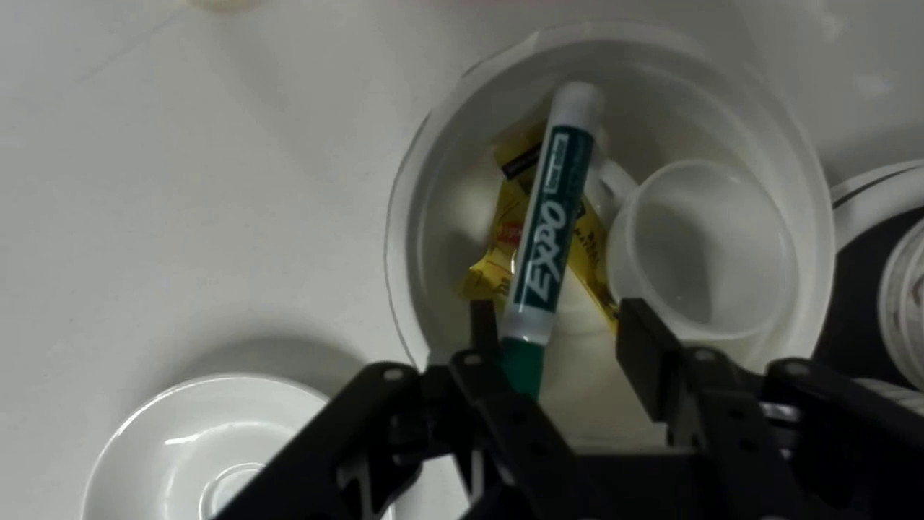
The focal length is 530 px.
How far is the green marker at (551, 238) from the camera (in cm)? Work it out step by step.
Actual span ≈ 1.5 cm
Opposite edges: (523, 232), (571, 243)
Span in pixels = √((571 - 523)² + (243 - 232)²) = 49 px
Distance = focal length · actual span / span in pixels = 530 · 1.5 / 49 = 16.2 cm
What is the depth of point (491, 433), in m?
0.093
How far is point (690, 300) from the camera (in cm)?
19.1
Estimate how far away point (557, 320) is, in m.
0.221
